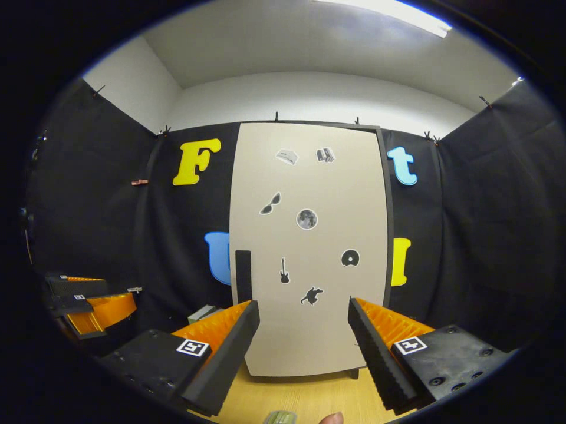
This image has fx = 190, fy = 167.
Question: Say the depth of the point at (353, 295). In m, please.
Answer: It's roughly 0.392m from the lens.

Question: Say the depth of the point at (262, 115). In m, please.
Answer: It's roughly 1.122m from the lens.

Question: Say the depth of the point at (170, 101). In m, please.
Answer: It's roughly 1.050m from the lens.

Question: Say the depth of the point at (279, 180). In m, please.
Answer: It's roughly 0.462m from the lens.

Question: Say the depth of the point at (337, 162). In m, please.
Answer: It's roughly 0.451m from the lens.

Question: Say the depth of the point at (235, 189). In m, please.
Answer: It's roughly 0.466m from the lens.

